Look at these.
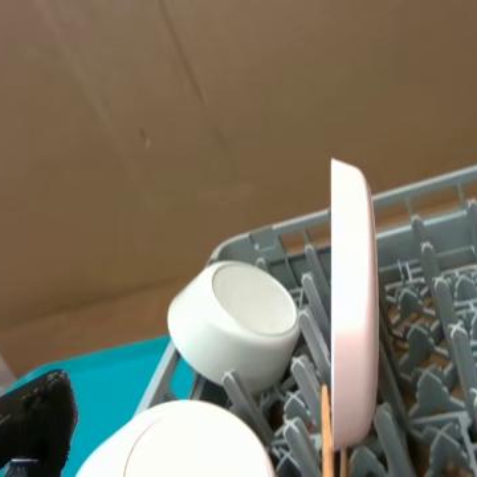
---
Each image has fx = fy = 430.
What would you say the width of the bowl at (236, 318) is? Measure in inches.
4.2 in

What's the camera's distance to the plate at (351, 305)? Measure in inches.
7.8 in

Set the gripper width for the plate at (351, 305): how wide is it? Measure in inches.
0.9 in

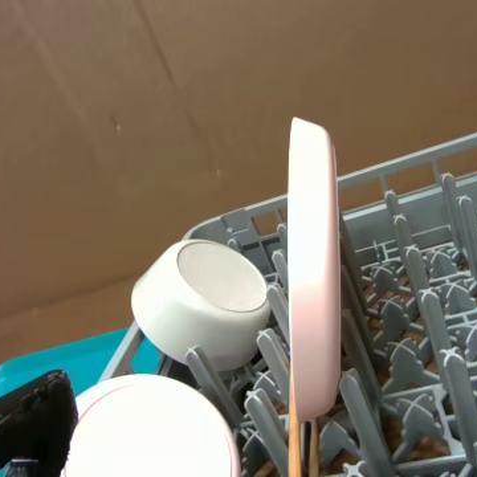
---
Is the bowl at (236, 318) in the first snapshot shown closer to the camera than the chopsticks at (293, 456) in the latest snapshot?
no

